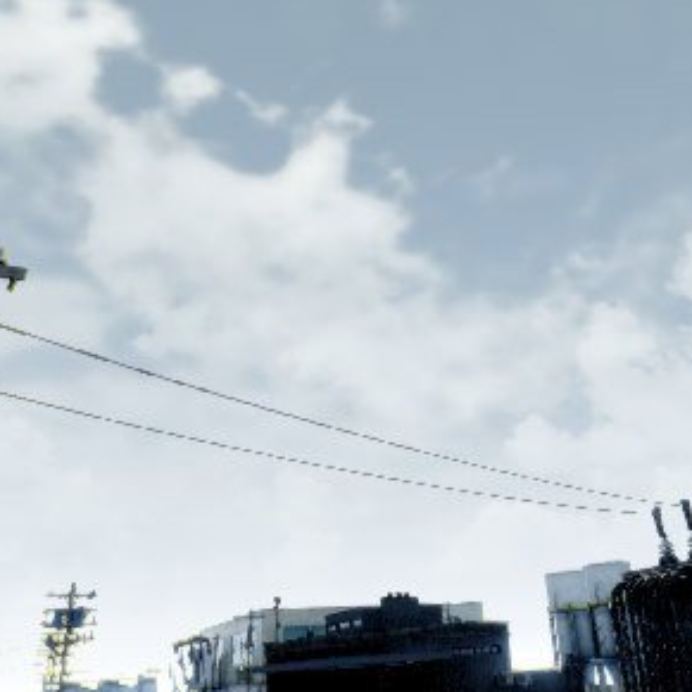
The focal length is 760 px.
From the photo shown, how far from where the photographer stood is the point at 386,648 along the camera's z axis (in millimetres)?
43103

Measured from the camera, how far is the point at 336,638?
4326 centimetres

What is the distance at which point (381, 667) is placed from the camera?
115 feet

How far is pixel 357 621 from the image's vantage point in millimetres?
46188

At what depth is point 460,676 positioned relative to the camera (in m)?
36.8

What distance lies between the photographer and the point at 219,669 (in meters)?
69.9

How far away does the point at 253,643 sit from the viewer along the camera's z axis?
63.5 meters

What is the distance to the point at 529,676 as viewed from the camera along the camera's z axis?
37.5 m

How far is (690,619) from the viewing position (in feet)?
39.7
